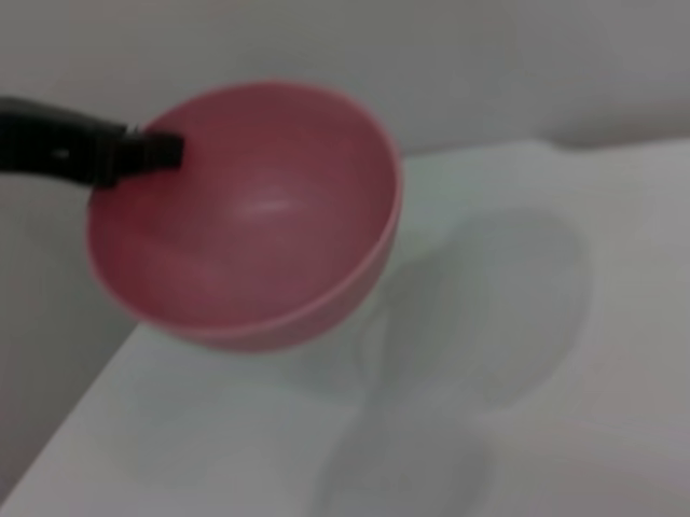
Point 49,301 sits 1.162 metres from the camera.
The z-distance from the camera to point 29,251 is 1.131 metres.
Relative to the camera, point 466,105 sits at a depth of 0.525 metres.
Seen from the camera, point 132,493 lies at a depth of 0.526 metres.
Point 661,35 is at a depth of 0.411 metres.
